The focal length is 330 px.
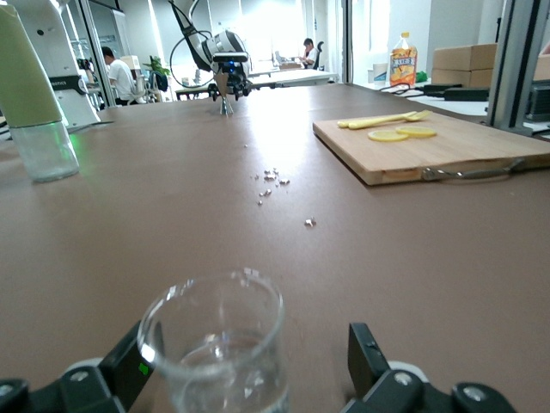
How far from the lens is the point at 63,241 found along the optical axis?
0.31 metres

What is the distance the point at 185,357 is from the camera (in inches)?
6.65

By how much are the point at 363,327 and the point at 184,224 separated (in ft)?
0.72

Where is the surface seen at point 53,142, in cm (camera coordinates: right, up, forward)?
(-33.7, 9.9, 49.7)

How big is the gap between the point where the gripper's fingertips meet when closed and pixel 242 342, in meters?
0.02

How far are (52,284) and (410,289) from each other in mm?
251

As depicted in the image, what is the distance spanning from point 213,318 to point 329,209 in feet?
0.56

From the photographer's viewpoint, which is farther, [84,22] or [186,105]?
[84,22]

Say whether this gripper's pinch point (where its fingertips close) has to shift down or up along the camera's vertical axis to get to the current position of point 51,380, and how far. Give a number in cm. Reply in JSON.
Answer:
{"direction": "down", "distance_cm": 2.6}

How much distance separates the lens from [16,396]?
9.3cm

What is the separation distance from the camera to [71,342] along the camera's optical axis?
0.614 ft

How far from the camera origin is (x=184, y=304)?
19.1 cm

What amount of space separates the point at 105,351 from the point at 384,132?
458 mm

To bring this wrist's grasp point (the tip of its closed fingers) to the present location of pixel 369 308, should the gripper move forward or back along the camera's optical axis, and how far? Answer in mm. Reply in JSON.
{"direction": "forward", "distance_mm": 28}

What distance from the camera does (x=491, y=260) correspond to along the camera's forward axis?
8.80 inches

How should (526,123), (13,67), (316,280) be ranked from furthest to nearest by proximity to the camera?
(526,123), (13,67), (316,280)

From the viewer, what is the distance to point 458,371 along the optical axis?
14.9cm

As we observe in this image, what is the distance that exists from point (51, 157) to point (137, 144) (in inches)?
8.41

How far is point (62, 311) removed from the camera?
214 millimetres

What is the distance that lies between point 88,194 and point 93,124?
739mm

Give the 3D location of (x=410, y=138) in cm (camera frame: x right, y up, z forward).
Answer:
(19.0, 9.8, 47.3)

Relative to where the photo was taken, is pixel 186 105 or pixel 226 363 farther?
pixel 186 105

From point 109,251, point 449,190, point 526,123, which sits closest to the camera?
point 109,251

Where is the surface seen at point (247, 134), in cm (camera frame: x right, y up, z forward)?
(-6.3, 15.3, 69.3)

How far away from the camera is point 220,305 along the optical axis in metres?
0.20

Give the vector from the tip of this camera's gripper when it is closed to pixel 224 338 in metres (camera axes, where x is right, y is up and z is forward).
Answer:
(-0.018, -0.011, 0.015)
